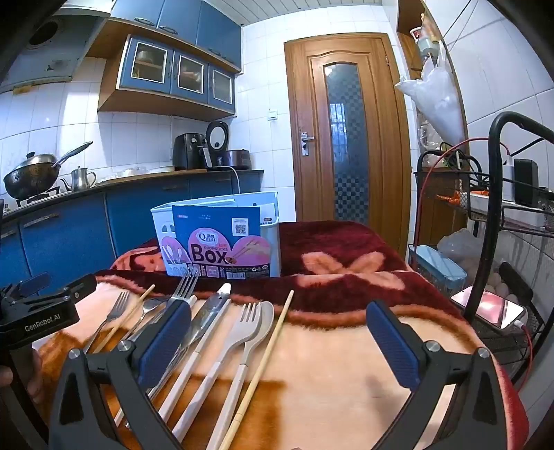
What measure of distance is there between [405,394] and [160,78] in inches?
58.88

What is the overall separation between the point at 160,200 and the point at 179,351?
857mm

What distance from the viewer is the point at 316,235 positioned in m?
0.459

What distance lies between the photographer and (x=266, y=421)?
9.4 centimetres

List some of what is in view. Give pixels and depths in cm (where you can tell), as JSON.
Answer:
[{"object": "black wire rack", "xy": [492, 190]}, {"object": "wooden door", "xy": [347, 131], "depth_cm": 129.1}, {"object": "phone", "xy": [485, 305]}]

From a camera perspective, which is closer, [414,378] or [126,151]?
[414,378]

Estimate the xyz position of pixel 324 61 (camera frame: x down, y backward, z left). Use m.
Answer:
(-1.349, -1.146, -0.356)

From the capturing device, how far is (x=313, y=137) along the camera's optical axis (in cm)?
138.4

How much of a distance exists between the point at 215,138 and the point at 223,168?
1.455ft

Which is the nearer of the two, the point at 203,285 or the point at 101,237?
the point at 203,285

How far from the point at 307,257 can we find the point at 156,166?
1.403 m

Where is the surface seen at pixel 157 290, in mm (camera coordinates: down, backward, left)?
(69, -257, 167)

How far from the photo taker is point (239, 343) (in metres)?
0.159

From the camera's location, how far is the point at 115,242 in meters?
0.640

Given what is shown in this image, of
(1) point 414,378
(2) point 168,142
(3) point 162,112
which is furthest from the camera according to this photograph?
(2) point 168,142

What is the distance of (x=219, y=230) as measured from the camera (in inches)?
10.17

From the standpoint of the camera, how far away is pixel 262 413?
0.100 metres

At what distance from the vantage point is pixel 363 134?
4.131 feet
